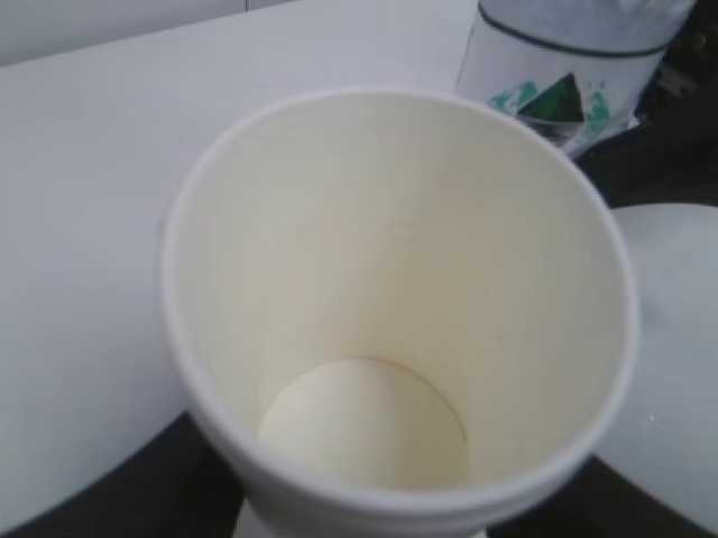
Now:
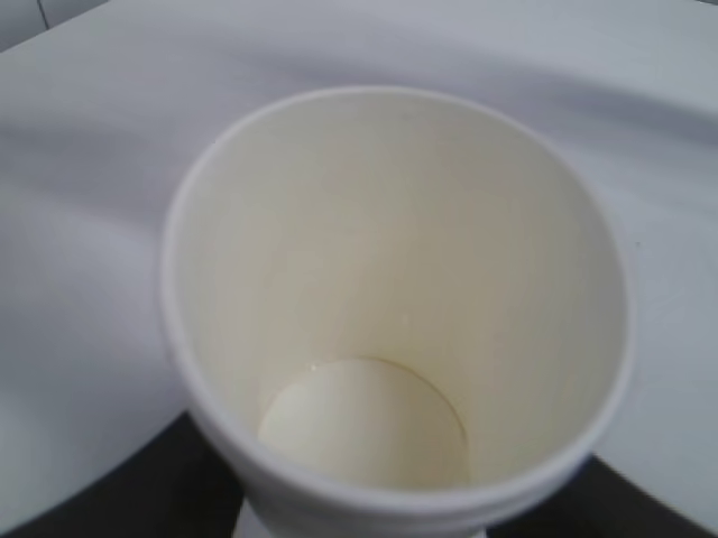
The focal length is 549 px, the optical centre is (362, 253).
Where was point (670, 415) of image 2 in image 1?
[674, 437]
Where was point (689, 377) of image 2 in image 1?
[701, 413]
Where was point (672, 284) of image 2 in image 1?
[702, 339]
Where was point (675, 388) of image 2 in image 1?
[685, 418]
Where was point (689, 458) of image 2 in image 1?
[685, 477]
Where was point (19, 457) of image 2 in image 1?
[100, 290]
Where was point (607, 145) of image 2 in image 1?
[663, 222]
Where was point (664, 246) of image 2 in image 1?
[702, 309]
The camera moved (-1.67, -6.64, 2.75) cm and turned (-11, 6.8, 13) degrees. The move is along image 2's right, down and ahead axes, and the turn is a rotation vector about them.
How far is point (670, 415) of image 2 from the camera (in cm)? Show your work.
In image 1: (674, 437)
Lens distortion: small
Without the rotation = (674, 437) rotated by (11, -6.8, -13) degrees = (604, 259)
Parallax in y = 259 - 415 = -156 px
Pixels from centre = 259 - 253 = 6 px
Depth = (focal length * move down - pixels from centre * move ahead) / parallax = (549 * (-6.64) - 6 * 2.75) / (-156) = (-3645.36 - 16.5) / (-156) = -3661.86 / (-156) = 23.5 cm
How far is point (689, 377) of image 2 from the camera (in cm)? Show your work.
In image 1: (701, 413)
Lens distortion: small
Without the rotation = (701, 413) rotated by (11, -6.8, -13) degrees = (624, 232)
Parallax in y = 232 - 377 = -145 px
Pixels from centre = 232 - 253 = -21 px
Depth = (focal length * move down - pixels from centre * move ahead) / parallax = (549 * (-6.64) - (-21) * 2.75) / (-145) = (-3645.36 - (-57.75)) / (-145) = -3587.61 / (-145) = 24.7 cm
